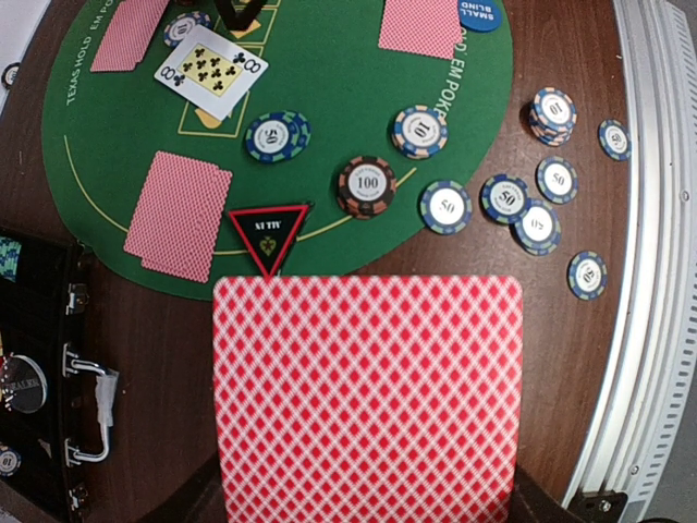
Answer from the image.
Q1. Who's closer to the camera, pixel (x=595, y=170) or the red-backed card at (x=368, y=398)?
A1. red-backed card at (x=368, y=398)

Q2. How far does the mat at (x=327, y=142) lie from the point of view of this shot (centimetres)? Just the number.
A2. 26.5

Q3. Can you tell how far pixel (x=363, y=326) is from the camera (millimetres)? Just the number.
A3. 67

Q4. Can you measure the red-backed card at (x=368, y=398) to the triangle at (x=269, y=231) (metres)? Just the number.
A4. 0.205

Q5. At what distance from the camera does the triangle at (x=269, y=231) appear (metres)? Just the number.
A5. 0.254

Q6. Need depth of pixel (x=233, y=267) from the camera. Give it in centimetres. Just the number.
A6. 26.4

